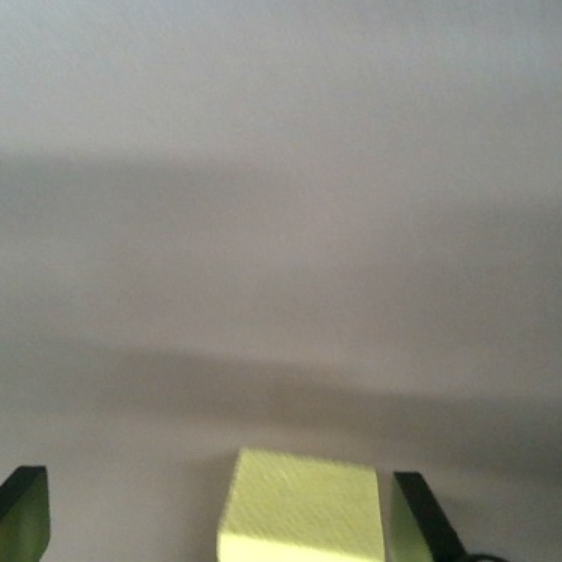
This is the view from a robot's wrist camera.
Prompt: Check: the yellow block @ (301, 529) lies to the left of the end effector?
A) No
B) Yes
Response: A

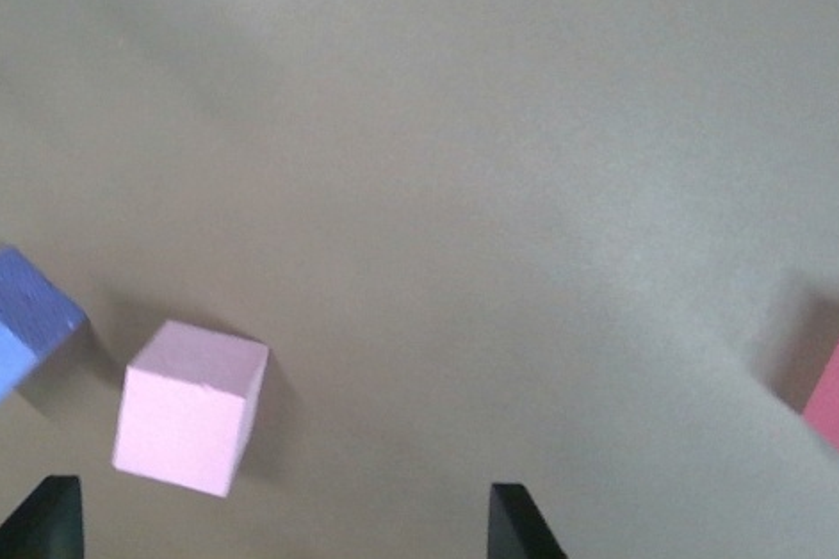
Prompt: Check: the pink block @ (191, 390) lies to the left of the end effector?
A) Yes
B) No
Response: A

